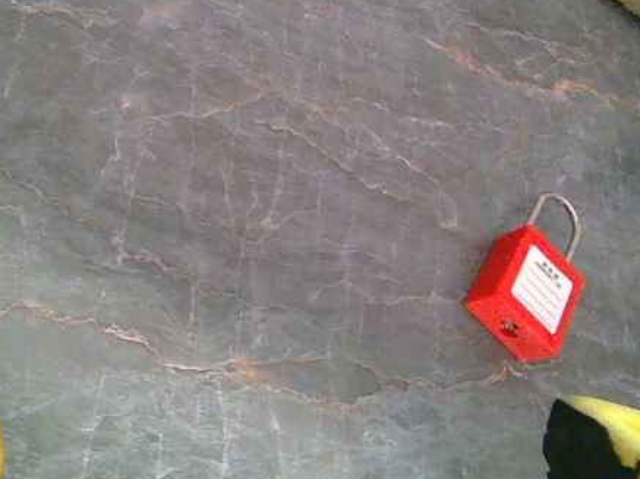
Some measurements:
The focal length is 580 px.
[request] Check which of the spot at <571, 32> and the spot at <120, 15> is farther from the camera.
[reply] The spot at <571, 32>, by depth.
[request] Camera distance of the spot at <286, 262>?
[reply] That's 220 millimetres.
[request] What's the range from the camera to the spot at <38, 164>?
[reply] Its depth is about 183 millimetres.
